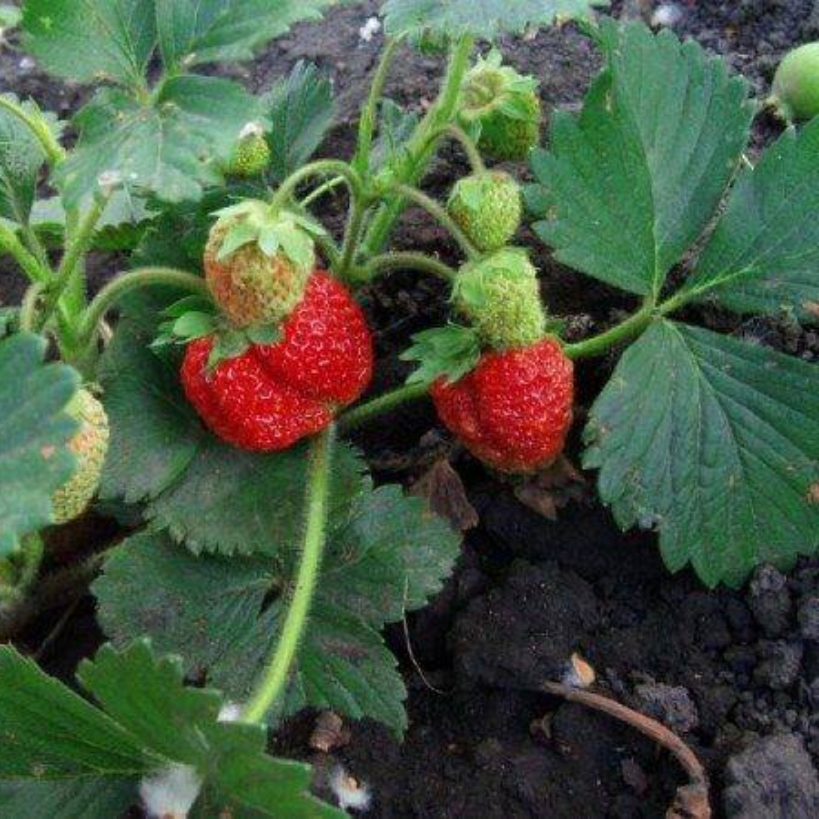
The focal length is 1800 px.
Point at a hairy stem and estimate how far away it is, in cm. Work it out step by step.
Location: (301, 581)
Edge pixels: (261, 719), (333, 424)
Apparent size = sqrt((333 - 261)**2 + (719 - 424)**2) = 304 px
Actual size ~ 6.3 cm
Depth = focal length * actual size / apparent size = 1800 * 6.3 / 304 = 37.3 cm
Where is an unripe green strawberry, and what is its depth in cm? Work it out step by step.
Location: (86, 457)
Edge pixels: (68, 521), (93, 395)
Apparent size = sqrt((93 - 68)**2 + (521 - 395)**2) = 128 px
Actual size ~ 2.6 cm
Depth = focal length * actual size / apparent size = 1800 * 2.6 / 128 = 36.6 cm
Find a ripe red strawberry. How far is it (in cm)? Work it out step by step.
Location: (284, 374)
Edge pixels: (206, 423), (366, 324)
Apparent size = sqrt((366 - 206)**2 + (423 - 324)**2) = 188 px
Actual size ~ 4.0 cm
Depth = focal length * actual size / apparent size = 1800 * 4.0 / 188 = 38.3 cm
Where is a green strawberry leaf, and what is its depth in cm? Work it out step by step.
Location: (253, 606)
Edge pixels: (101, 617), (439, 585)
Apparent size = sqrt((439 - 101)**2 + (617 - 585)**2) = 340 px
Actual size ~ 7.5 cm
Depth = focal length * actual size / apparent size = 1800 * 7.5 / 340 = 39.7 cm
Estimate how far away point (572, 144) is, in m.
0.394
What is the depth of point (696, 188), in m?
0.401
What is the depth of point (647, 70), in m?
0.394
